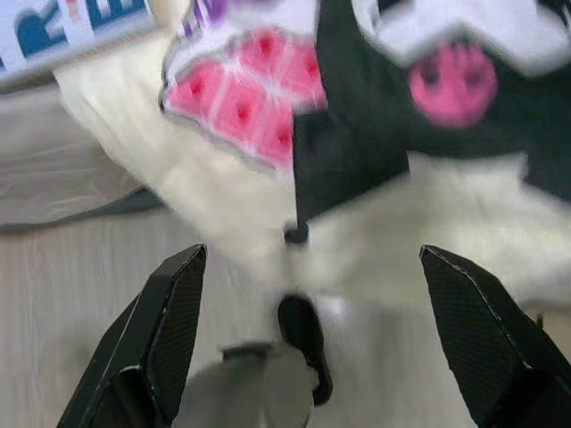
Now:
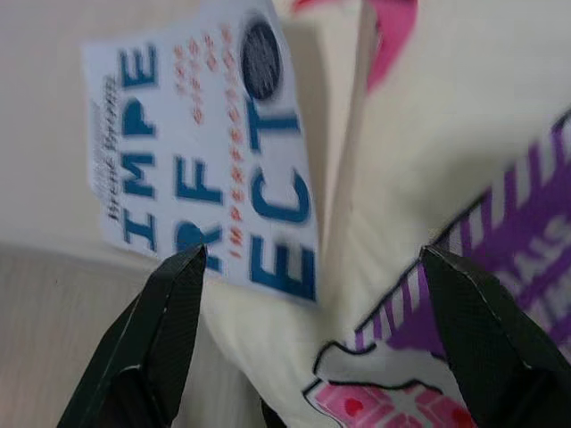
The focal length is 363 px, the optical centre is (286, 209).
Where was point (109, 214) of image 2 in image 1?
out of view
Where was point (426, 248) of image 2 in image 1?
on the gripper
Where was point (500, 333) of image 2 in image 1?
on the gripper
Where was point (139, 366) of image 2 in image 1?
on the gripper
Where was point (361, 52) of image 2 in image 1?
out of view
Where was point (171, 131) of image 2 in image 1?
out of view
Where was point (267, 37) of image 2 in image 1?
out of view
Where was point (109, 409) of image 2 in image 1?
on the gripper
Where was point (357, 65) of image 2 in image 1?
out of view
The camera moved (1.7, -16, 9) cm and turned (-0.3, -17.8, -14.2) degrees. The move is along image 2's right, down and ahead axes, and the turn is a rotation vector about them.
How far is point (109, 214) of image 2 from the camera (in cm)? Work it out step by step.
Same point in image 1: out of view, so can't triangulate
Depth by eye ≈ 26.3 cm
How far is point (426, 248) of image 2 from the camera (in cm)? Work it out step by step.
Same point in image 1: it moves with the camera, so can't triangulate
Depth by eye ≈ 10.9 cm
